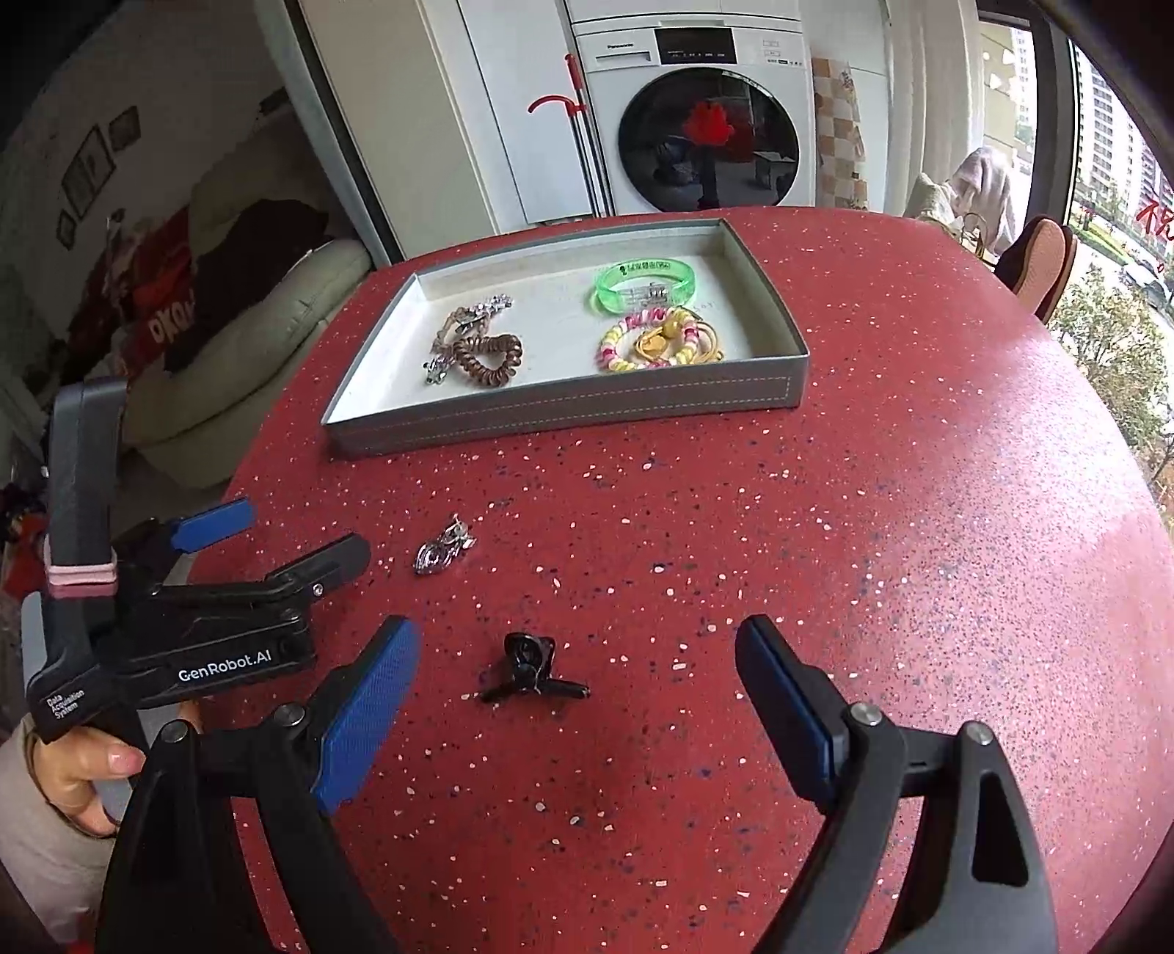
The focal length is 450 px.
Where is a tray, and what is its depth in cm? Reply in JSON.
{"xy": [731, 303], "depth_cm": 29.0}
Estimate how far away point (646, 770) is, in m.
0.144
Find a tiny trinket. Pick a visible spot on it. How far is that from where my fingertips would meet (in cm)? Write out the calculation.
Where the fingertips would meet: pixel (578, 625), depth ~ 12.9 cm
Tiny trinket: pixel (454, 541), depth ~ 21.7 cm
Ahead = object depth - fingertip depth = 21.7 - 12.9 = 8.8 cm
Right of the fingertips ~ -6.1 cm
Down from the fingertips ~ -1.6 cm
Straight-line distance = sqrt(ahead**2 + right**2 + down**2) = sqrt(8.8**2 + (-6.1)**2 + (-1.6)**2) = 10.8 cm
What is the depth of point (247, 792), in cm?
5.5
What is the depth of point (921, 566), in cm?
16.0
